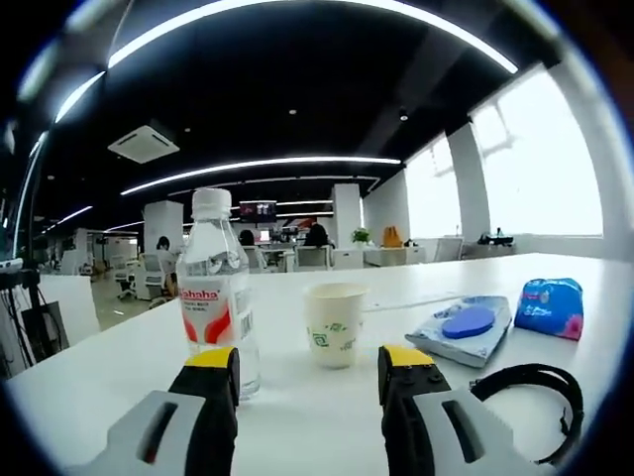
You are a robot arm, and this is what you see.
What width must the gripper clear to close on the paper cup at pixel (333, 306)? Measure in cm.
5.4 centimeters

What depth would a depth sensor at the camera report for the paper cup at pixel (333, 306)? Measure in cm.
19.2 centimeters

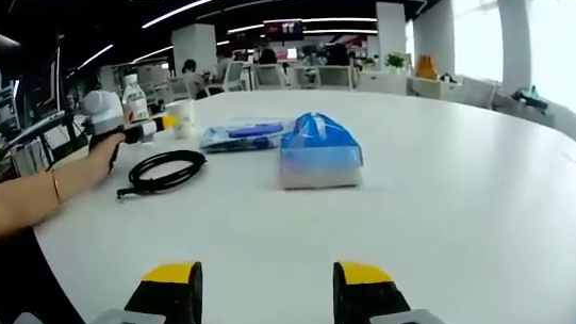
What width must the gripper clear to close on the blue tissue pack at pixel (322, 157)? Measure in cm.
10.1 centimeters

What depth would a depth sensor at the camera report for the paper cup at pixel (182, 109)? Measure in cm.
51.3 centimeters

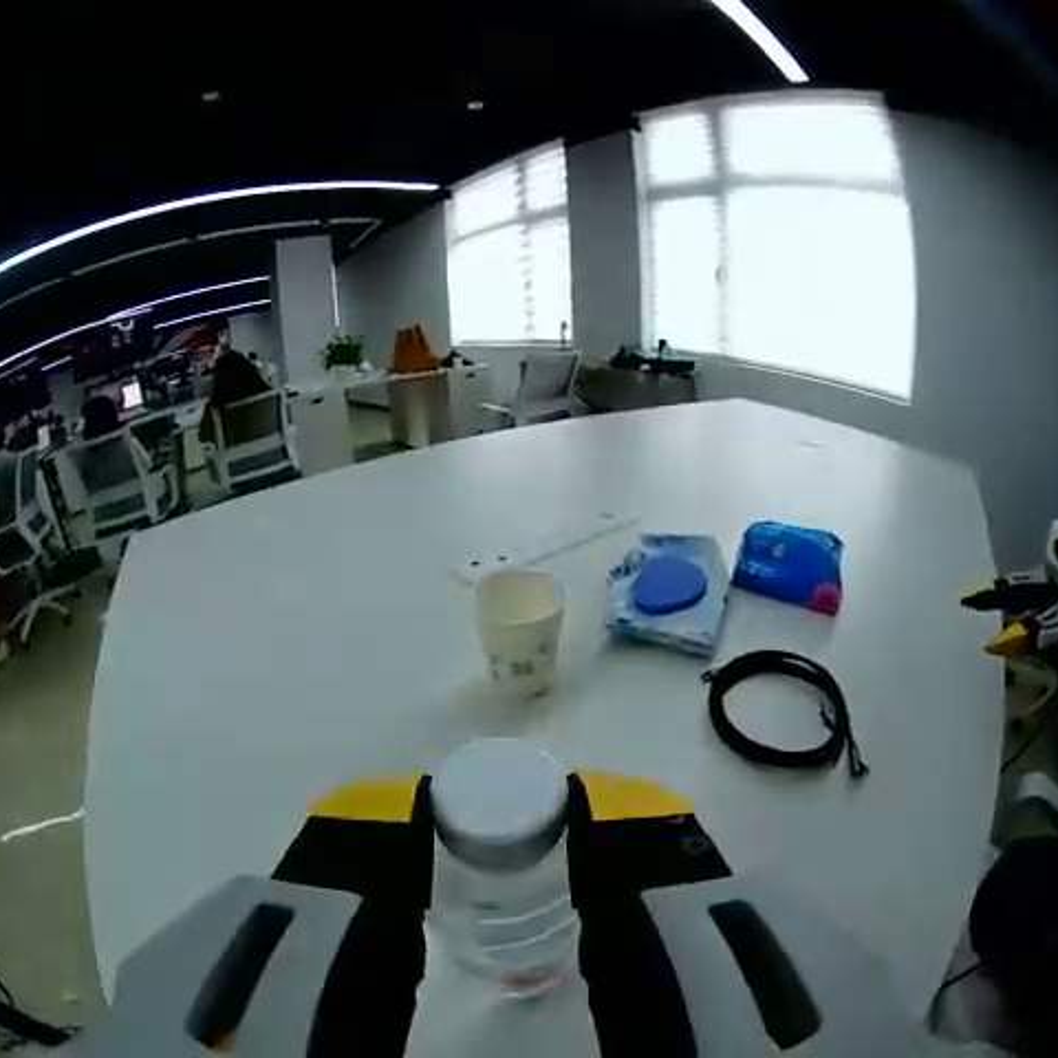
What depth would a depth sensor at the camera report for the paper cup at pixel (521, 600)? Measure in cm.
36.8 centimeters

